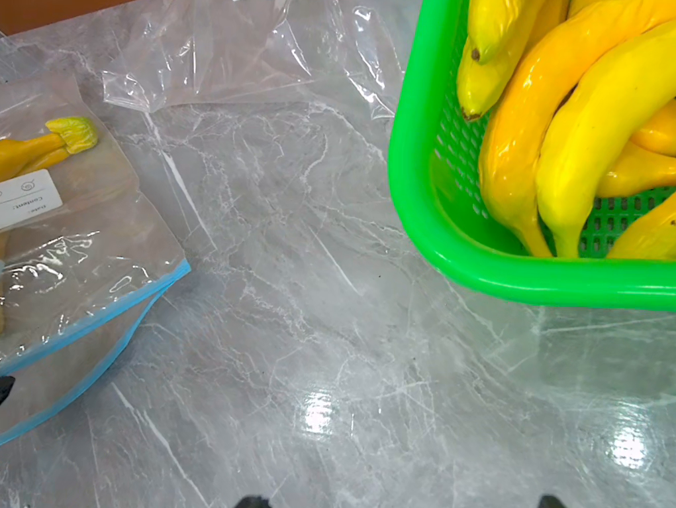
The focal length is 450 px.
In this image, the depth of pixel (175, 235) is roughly 385 millimetres.
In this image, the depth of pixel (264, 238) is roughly 341 millimetres.
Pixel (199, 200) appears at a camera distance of 391 millimetres.
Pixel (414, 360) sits 251 millimetres from the camera.
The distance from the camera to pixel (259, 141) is 391 millimetres.
